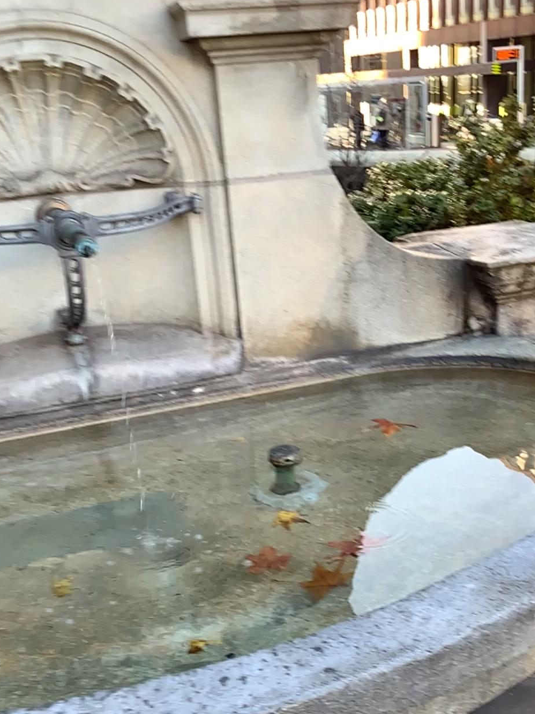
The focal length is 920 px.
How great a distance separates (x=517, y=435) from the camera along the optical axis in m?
2.91

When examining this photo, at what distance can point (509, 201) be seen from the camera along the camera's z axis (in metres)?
4.03

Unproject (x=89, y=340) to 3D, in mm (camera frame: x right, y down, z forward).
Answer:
(-506, -47, 2656)

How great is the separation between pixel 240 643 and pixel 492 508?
62 cm

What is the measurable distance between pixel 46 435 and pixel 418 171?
2631 mm

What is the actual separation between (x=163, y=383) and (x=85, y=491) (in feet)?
1.22

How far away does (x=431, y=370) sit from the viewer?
285 centimetres

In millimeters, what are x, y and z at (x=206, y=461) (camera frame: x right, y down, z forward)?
(-174, 301, 2642)

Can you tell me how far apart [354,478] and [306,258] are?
68 centimetres

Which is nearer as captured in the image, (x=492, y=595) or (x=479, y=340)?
(x=492, y=595)

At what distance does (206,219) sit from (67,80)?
20.0 inches

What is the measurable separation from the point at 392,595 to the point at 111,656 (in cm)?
51

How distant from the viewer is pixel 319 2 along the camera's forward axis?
7.89ft

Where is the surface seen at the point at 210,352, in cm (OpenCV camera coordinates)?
(-16, -1, 270)

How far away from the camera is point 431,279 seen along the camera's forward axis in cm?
284

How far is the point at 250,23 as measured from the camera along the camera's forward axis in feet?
7.82

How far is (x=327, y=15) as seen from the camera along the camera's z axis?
7.88ft

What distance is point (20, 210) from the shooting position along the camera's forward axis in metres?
2.52

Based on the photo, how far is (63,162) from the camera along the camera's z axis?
2556 millimetres
